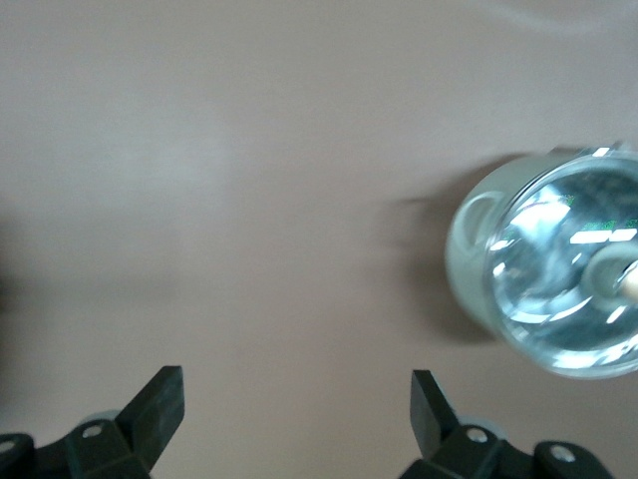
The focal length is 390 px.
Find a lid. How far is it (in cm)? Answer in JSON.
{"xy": [561, 283], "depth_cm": 49.5}
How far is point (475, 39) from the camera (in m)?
0.50
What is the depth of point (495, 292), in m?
0.42
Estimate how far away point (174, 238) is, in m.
0.53
